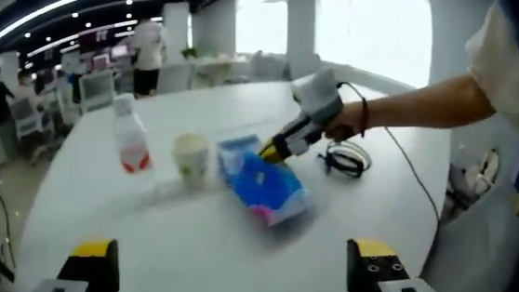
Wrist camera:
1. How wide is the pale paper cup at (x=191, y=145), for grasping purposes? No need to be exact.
I'd say 53 millimetres.
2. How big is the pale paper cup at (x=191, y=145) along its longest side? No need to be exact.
around 93 millimetres
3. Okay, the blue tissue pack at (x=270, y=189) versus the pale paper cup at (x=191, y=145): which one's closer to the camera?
The blue tissue pack, I think.
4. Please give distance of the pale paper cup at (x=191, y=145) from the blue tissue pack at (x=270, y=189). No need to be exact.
My estimate is 154 millimetres.
